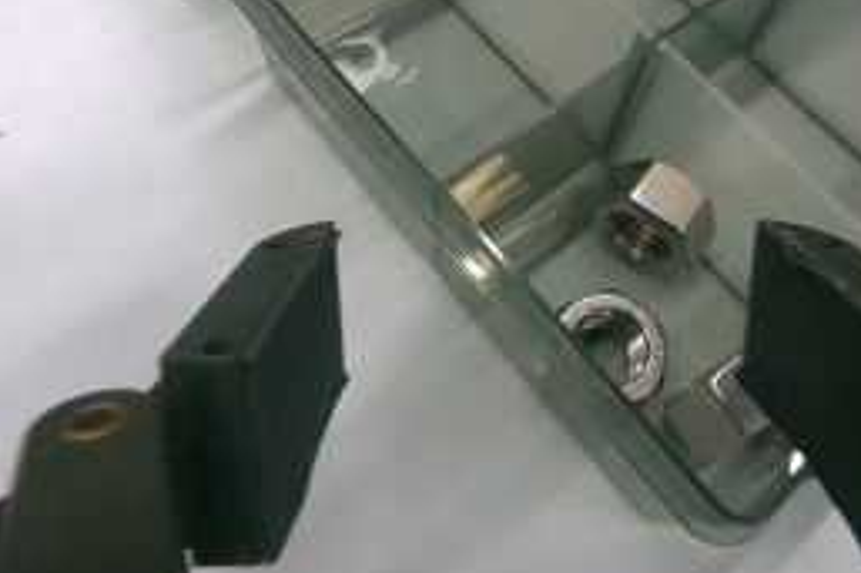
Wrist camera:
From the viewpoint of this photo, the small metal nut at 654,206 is 136 mm away.
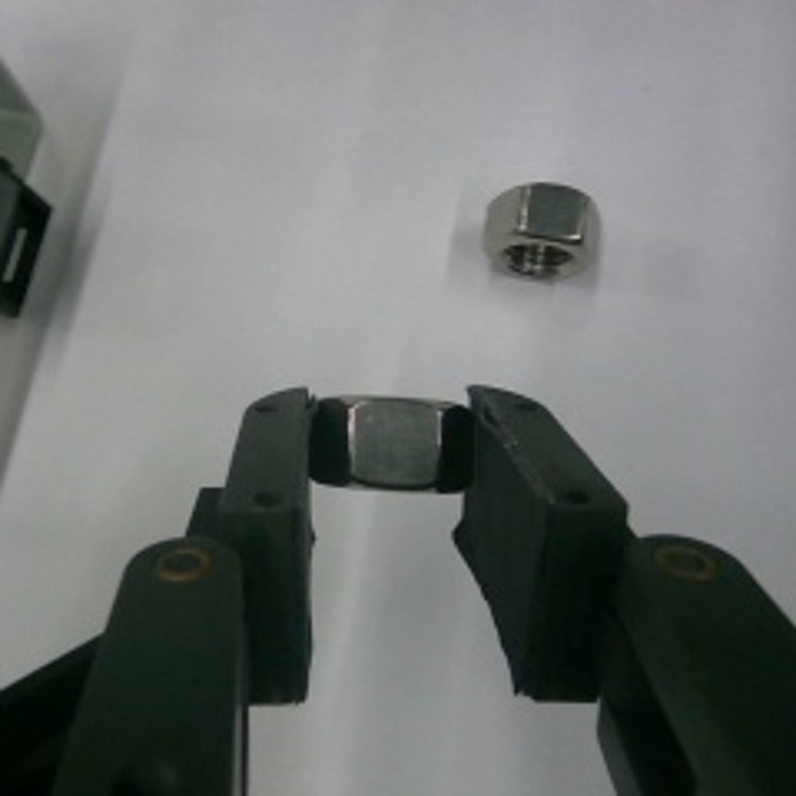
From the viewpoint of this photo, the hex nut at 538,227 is 139 mm away.
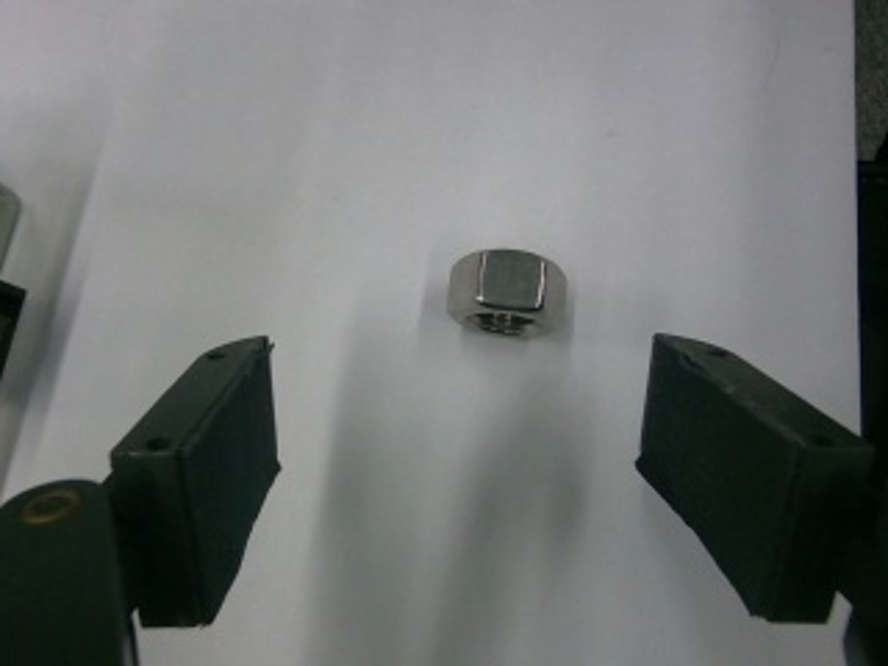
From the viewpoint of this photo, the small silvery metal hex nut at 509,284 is 113 mm away.
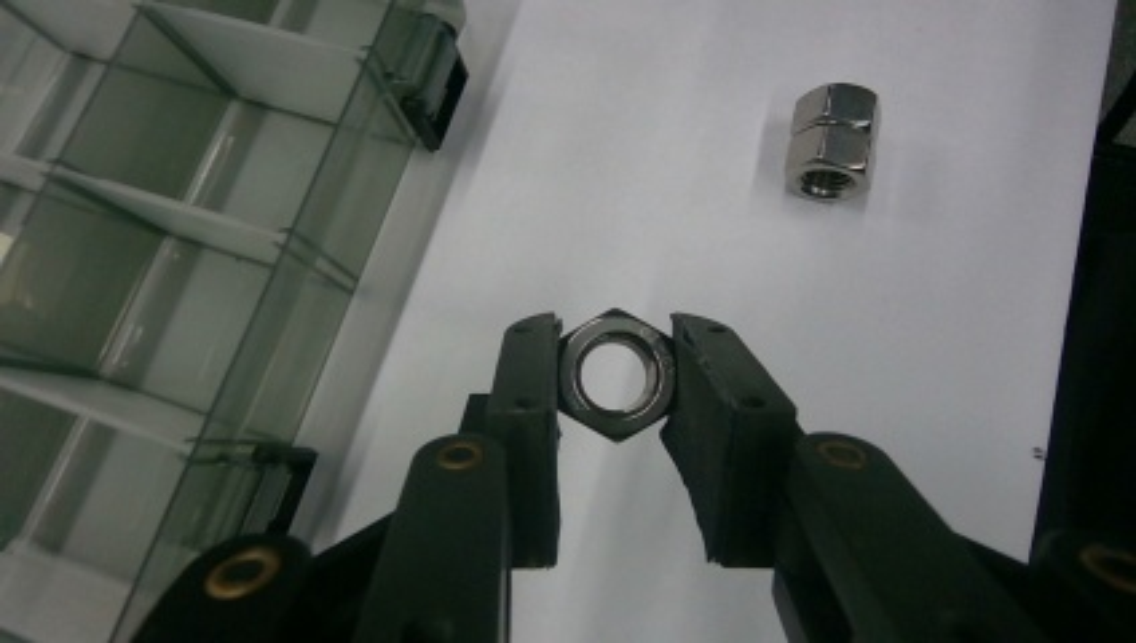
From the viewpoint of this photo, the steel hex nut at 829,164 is 151 mm away.
